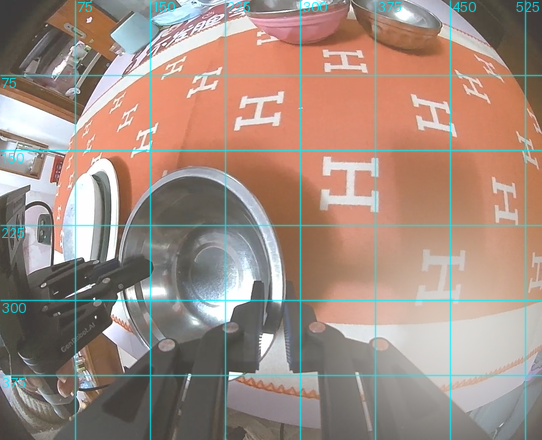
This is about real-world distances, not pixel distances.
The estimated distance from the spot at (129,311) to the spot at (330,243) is 17.7 centimetres.
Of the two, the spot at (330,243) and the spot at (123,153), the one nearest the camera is the spot at (330,243).
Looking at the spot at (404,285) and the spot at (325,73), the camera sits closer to the spot at (404,285).
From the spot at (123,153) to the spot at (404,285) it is 38.6 centimetres.
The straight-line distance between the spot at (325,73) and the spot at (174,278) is 25.2 centimetres.
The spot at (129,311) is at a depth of 13.8 centimetres.
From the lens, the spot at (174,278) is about 17.4 centimetres away.
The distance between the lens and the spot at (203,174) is 12.7 centimetres.
